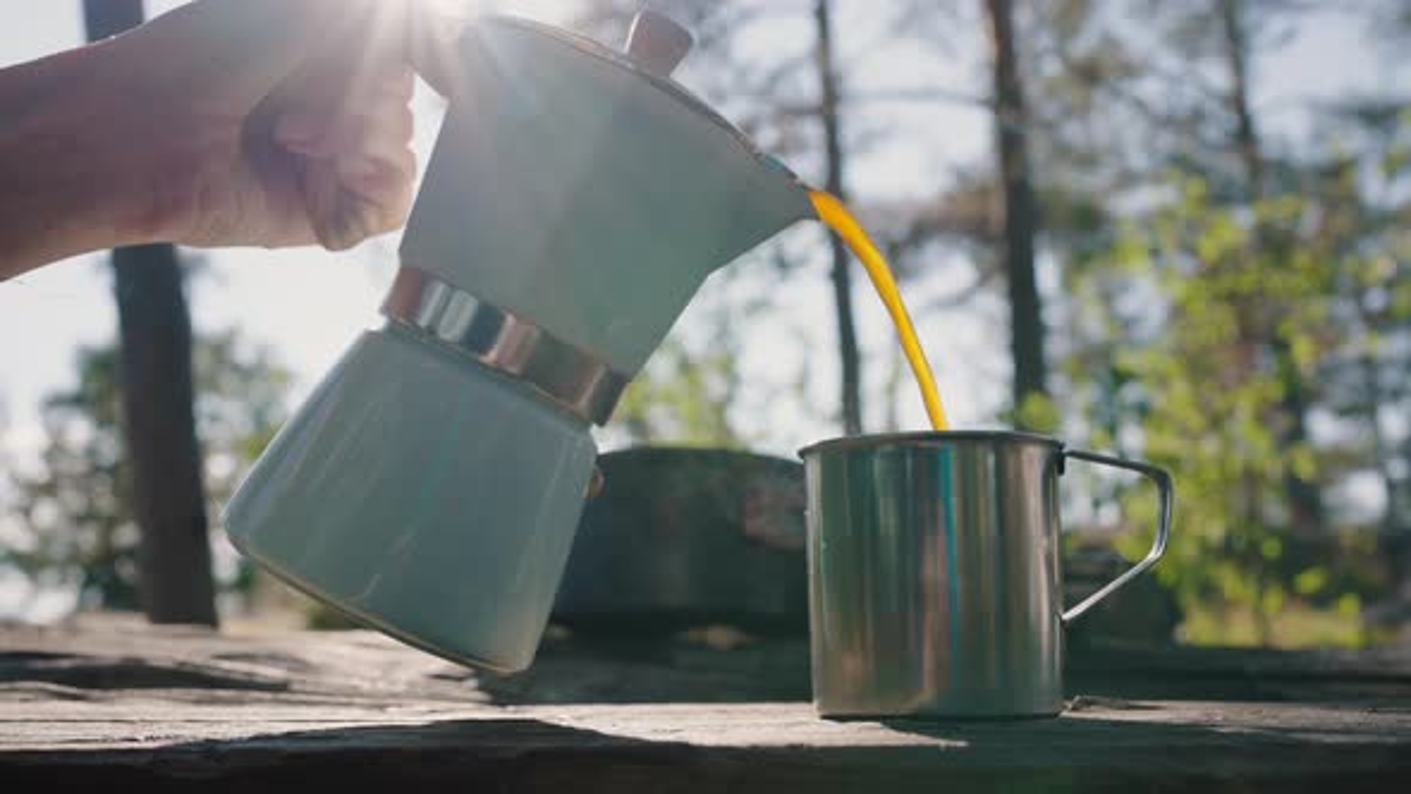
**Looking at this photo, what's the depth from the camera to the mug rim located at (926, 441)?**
The mug rim located at (926, 441) sits 62.0cm from the camera.

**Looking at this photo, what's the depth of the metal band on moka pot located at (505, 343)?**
The metal band on moka pot located at (505, 343) sits 60.9cm from the camera.

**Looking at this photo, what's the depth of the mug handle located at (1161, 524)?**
The mug handle located at (1161, 524) sits 67.7cm from the camera.

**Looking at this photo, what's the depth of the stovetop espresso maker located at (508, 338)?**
The stovetop espresso maker located at (508, 338) sits 60.9cm from the camera.

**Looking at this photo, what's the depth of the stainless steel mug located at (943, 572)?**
The stainless steel mug located at (943, 572) sits 61.4cm from the camera.

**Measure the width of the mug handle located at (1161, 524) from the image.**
The mug handle located at (1161, 524) has a width of 4.1cm.

